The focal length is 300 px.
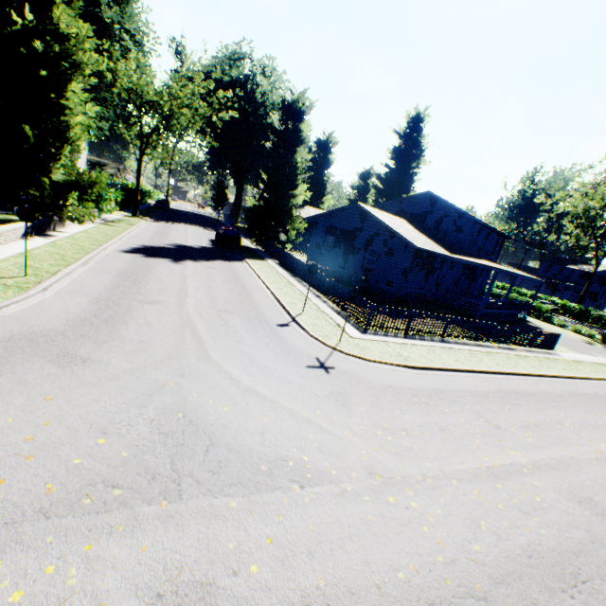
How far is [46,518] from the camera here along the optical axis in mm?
3641

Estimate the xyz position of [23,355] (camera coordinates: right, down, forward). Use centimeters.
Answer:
(-590, 111, 639)

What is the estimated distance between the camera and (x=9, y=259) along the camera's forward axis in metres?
11.4

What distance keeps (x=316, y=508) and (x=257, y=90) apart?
212 feet

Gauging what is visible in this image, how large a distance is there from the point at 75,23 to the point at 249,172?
49643 millimetres

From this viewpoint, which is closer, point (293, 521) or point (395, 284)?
point (293, 521)

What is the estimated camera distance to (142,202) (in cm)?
5600

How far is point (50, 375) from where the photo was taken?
6.02 meters

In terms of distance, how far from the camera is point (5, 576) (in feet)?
10.0

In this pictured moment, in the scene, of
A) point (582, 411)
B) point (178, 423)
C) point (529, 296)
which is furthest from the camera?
point (529, 296)

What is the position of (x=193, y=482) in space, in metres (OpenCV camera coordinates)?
(-1.65, 2.71, 4.57)

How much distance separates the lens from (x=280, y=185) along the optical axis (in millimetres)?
29656

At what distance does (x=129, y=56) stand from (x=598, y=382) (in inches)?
1917

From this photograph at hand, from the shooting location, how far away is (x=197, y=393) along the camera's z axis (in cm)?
663

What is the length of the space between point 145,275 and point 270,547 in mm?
13083

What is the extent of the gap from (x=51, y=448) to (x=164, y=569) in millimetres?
2575

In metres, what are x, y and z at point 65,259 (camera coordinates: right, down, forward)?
(-10.18, -1.85, 13.01)

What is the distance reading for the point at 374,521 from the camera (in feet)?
15.4

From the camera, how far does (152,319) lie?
9680 millimetres

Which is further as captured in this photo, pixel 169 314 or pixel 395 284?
pixel 395 284

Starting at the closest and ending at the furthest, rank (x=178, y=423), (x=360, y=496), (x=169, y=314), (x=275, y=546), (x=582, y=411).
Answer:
(x=275, y=546), (x=360, y=496), (x=178, y=423), (x=169, y=314), (x=582, y=411)

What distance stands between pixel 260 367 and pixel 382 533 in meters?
4.81

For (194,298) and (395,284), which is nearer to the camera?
(194,298)
